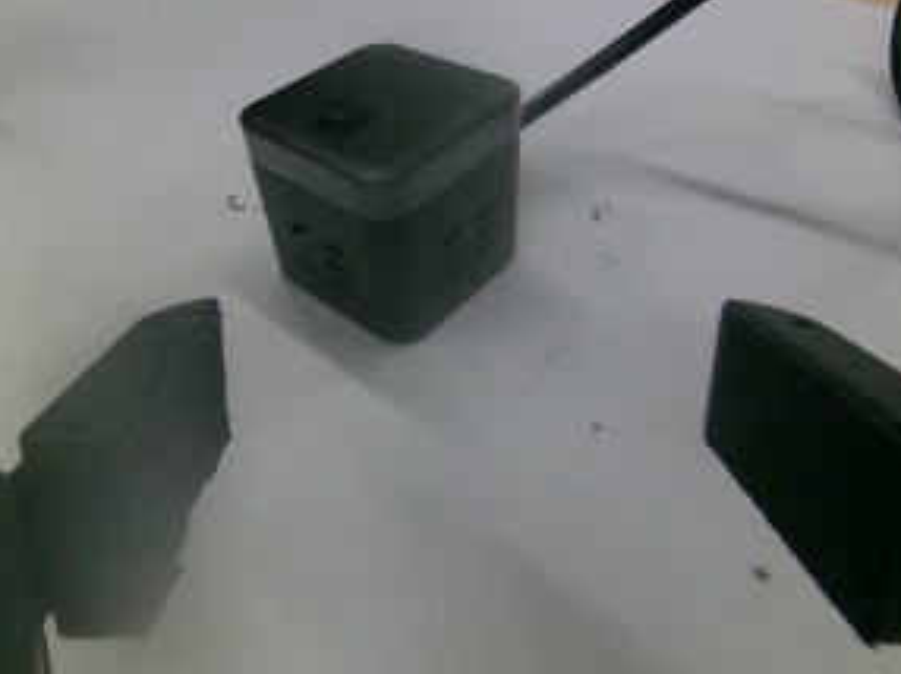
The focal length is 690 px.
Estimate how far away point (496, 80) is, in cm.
18.4
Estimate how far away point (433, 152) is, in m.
0.164
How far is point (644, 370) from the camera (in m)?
0.182
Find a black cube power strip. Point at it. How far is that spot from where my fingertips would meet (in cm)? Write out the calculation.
Where the fingertips would meet: pixel (459, 335), depth ≈ 11.2 cm
Black cube power strip: pixel (379, 140), depth ≈ 16.7 cm
Forward = object depth − fingertip depth = 16.7 − 11.2 = 5.5 cm
Right of the fingertips ≈ -1.5 cm
Down from the fingertips ≈ -4.4 cm
Distance = √(forward² + right² + down²) = √(5.5² + (-1.5)² + (-4.4)²) = 7.2 cm
